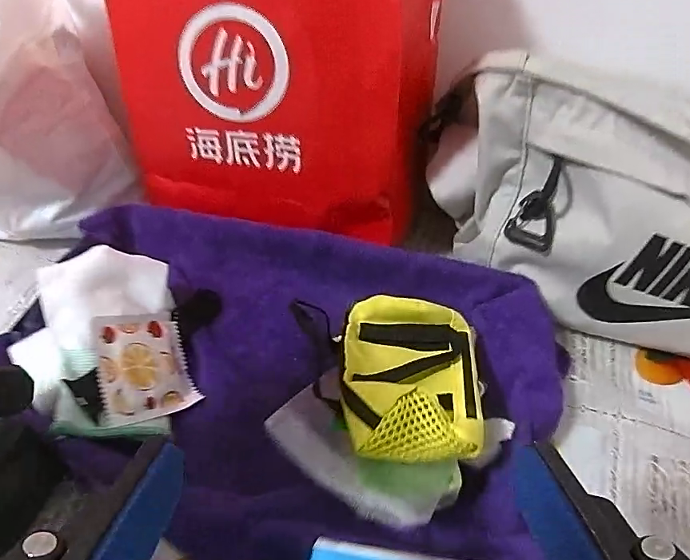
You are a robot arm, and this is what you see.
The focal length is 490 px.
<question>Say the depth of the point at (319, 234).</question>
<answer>35.3 cm</answer>
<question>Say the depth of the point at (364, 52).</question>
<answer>27.5 cm</answer>
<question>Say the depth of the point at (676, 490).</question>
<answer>23.4 cm</answer>
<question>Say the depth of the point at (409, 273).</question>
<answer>33.6 cm</answer>
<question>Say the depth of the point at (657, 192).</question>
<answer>26.1 cm</answer>
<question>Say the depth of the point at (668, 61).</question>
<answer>31.7 cm</answer>
